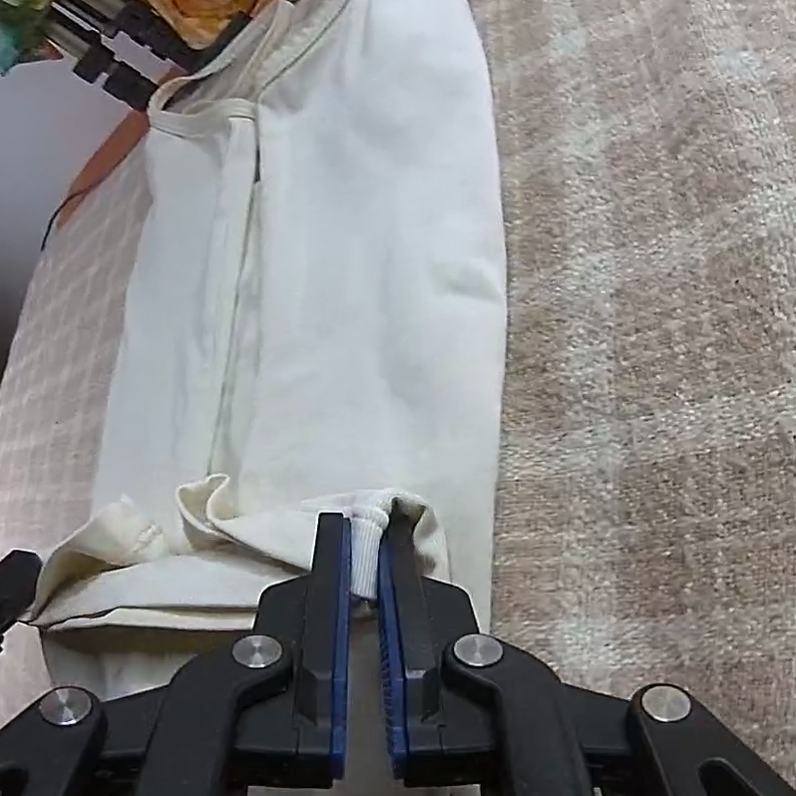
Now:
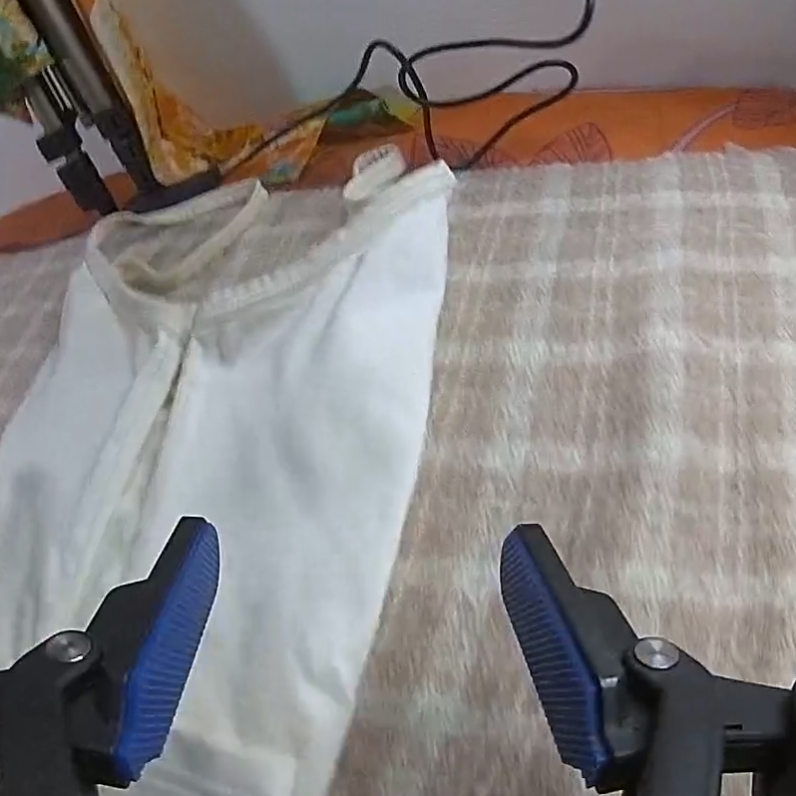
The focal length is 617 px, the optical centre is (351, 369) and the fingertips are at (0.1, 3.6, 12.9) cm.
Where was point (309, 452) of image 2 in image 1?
[390, 119]
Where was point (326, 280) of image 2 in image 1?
[354, 2]
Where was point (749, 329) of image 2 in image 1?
out of view
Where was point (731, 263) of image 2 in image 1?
out of view
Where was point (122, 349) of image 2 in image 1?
[205, 159]
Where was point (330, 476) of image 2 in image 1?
[416, 124]
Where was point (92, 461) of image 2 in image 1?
[206, 253]
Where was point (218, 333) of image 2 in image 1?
[280, 90]
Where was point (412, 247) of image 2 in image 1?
out of view
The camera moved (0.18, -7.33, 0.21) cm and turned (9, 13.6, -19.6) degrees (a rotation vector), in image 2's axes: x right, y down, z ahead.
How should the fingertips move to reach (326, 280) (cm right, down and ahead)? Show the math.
Same point in image 1: (354, 2)
Lens distortion: too large to triangulate
Depth ≈ 21.5 cm
Right of the camera = (x - centre x) × depth / focal length = (326 - 351) × 21.5 / 617 = -0.9 cm
Down from the camera = (y - centre y) × depth / focal length = (280 - 369) × 21.5 / 617 = -3.1 cm
Offset = (right, down, depth) - fingertips = (-0.9, -3.1, 21.5) - (0.1, 3.6, 12.9) = (-1.0, -6.7, 8.6) cm
Between the fingers? no
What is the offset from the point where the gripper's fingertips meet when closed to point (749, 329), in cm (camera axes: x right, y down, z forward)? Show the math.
Same point in image 1: out of view, so can't triangulate
Depth ≈ 16.4 cm
Right of the camera ≈ 12.5 cm
Down from the camera ≈ -1.3 cm
Offset = (right, down, depth) - fingertips = (12.5, -1.3, 16.4) - (0.1, 3.6, 12.9) = (12.4, -4.9, 3.5) cm
Between the fingers? no
